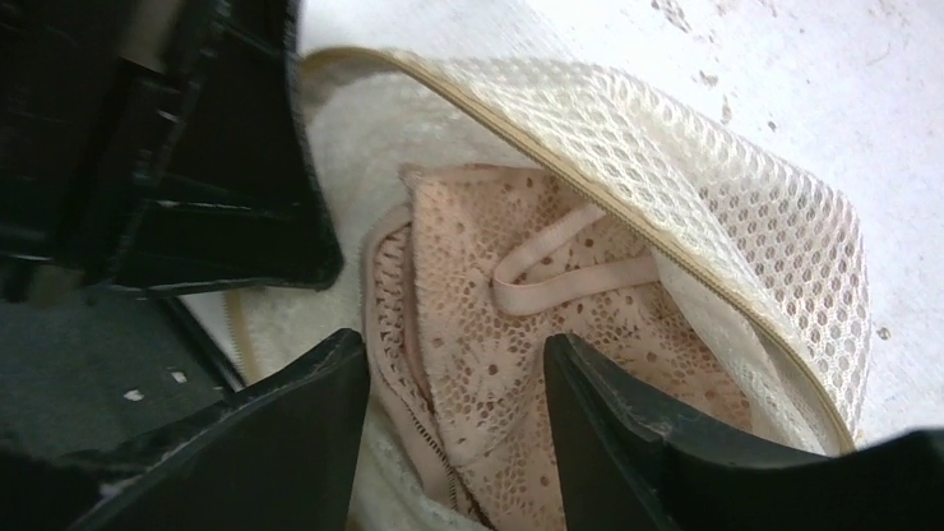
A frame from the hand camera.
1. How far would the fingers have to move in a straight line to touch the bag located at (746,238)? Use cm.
Around 7.8 cm
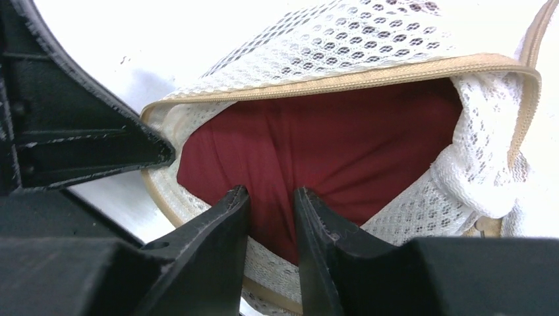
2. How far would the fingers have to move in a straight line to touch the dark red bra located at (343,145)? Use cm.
Around 4.4 cm
